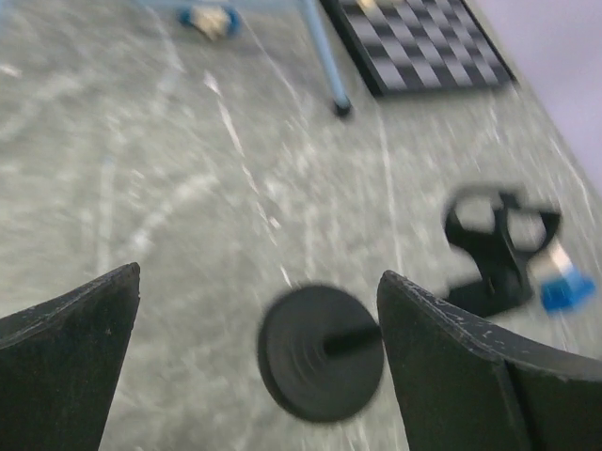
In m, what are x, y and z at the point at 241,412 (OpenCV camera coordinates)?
(-0.044, 0.138, 0.296)

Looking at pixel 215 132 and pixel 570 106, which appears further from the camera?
pixel 570 106

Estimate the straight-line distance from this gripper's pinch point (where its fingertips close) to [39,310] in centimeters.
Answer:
7.2

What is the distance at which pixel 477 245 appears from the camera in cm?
20.9

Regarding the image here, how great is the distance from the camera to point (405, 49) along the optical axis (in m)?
0.566

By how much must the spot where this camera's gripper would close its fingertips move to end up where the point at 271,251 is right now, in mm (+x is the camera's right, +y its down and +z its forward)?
(-11, 5, 216)

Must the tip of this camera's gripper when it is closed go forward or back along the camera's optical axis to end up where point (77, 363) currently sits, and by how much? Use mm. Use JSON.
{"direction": "back", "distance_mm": 50}

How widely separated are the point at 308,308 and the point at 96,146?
0.735ft

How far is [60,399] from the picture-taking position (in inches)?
3.59

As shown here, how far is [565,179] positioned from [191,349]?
630 mm

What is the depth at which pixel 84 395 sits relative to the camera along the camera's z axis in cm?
10.3

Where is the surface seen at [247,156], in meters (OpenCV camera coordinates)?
(-0.052, -0.068, 0.396)

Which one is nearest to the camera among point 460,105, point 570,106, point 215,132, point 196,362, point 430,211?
point 196,362

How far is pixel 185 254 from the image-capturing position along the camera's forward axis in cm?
32.7

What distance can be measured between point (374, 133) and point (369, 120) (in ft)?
0.062

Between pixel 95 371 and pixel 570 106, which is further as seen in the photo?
pixel 570 106

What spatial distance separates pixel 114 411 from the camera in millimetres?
260

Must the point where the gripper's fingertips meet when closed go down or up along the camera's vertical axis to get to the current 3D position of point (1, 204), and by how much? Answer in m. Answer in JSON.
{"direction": "up", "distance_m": 0.034}

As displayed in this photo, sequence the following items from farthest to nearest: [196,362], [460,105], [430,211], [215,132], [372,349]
1. [460,105]
2. [430,211]
3. [215,132]
4. [372,349]
5. [196,362]

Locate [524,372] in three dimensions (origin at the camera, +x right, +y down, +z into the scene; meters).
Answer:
(0.034, 0.023, 0.064)

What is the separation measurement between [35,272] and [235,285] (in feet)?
0.484

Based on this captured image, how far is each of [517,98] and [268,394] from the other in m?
0.646

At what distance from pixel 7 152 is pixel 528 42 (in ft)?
2.764

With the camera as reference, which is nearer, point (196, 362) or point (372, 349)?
point (196, 362)

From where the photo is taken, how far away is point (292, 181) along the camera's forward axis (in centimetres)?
40.8

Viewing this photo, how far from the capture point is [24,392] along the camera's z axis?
0.078 metres

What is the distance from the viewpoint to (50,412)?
0.286 ft
